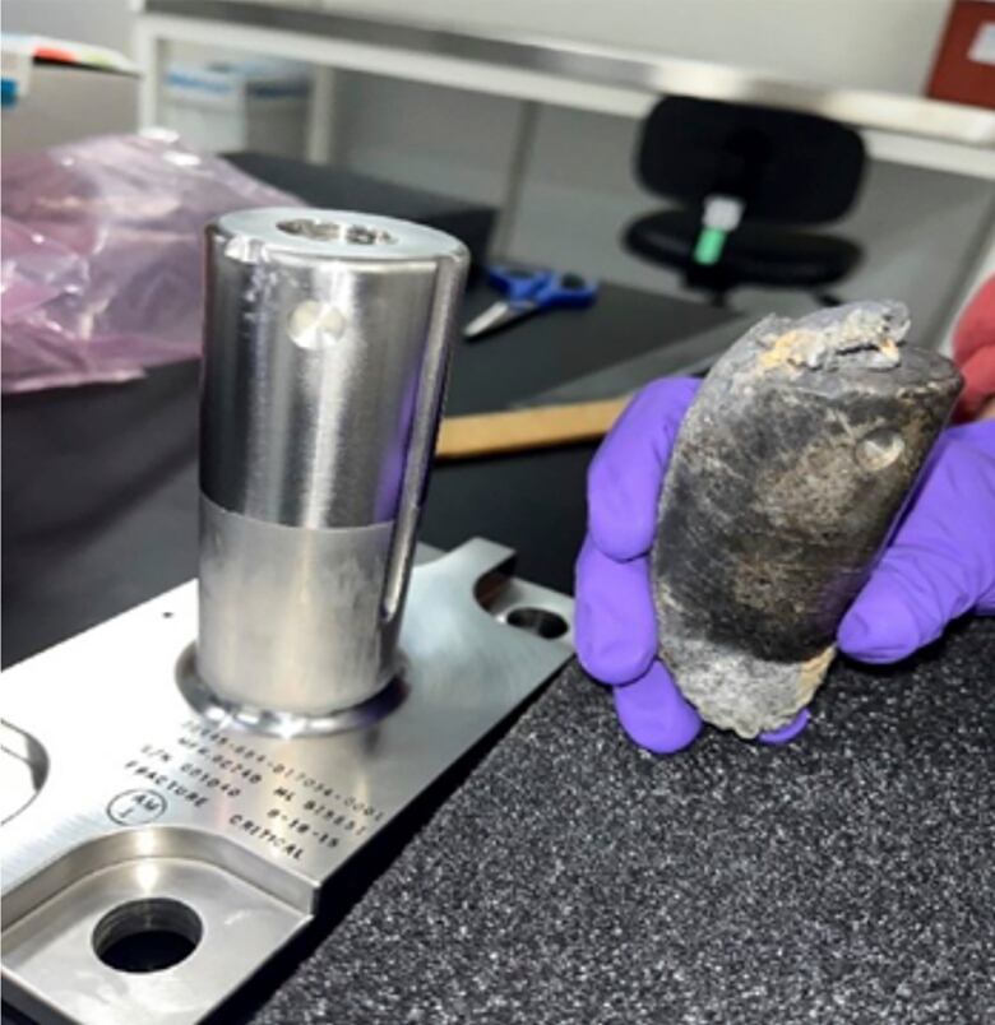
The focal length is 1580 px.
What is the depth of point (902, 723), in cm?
55.6
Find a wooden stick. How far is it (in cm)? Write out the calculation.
Pixel: (527, 428)
Edges: (440, 441), (624, 408)
Span in pixels = sqrt((624 - 440)^2 + (441 - 408)^2) = 187 px
Physical span: about 9.0 cm
Depth = focal length * physical span / span in pixels = 1580 * 9.0 / 187 = 76.0 cm
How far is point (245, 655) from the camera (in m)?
0.524
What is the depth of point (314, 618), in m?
0.518
